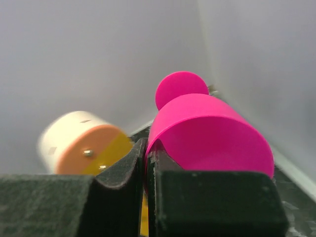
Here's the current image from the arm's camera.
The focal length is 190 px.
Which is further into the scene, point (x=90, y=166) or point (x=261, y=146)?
point (x=90, y=166)
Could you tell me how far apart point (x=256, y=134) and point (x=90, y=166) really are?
about 48.2 cm
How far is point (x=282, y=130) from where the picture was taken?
about 51.6 cm
